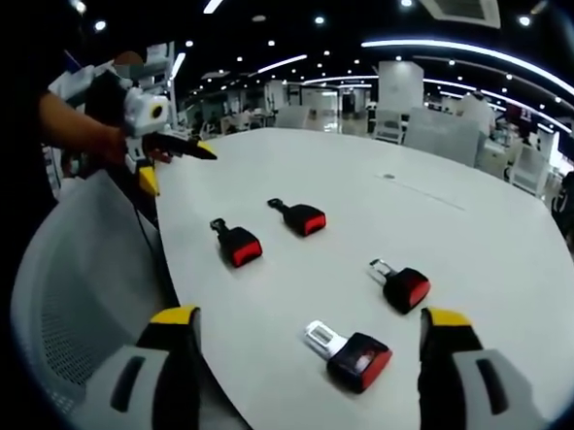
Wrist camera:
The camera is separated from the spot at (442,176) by 57.3 centimetres.
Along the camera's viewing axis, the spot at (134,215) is 34.1 centimetres out.
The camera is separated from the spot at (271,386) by 13.8 centimetres.
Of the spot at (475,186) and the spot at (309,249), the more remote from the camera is the spot at (475,186).
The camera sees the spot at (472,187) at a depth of 48.2 centimetres.
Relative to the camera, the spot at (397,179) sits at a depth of 54.3 centimetres.
